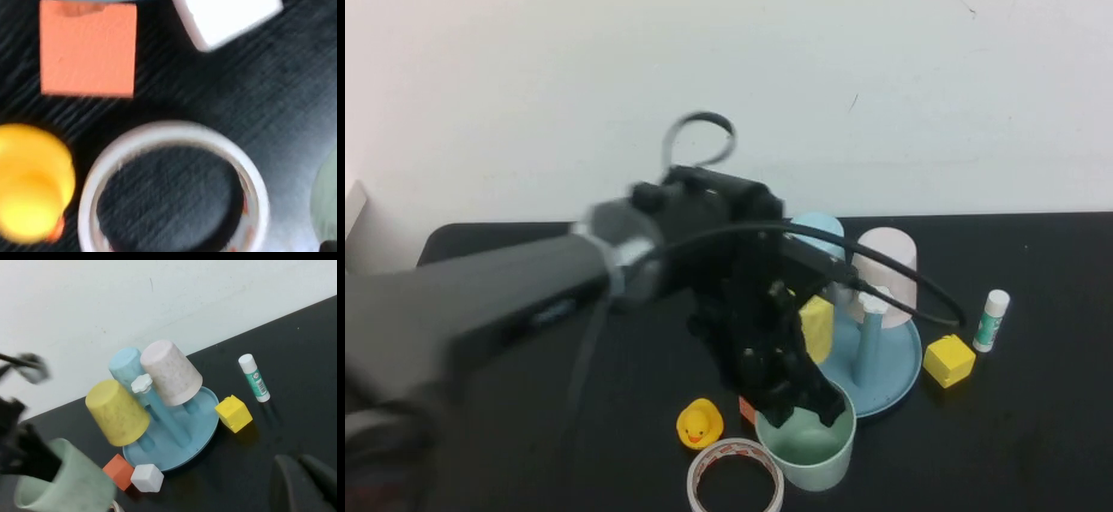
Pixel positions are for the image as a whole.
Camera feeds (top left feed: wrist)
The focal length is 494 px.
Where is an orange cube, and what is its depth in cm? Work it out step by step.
Location: (88, 47)
Edges: (39, 46), (135, 50)
Span in pixels = sqrt((135 - 39)^2 + (50 - 46)^2) = 96 px
Real span: about 4.2 cm
Distance from the camera = focal length * real span / span in pixels = 494 * 4.2 / 96 = 21.6 cm
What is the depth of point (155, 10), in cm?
24.8
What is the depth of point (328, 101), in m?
0.268
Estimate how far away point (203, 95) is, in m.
0.256
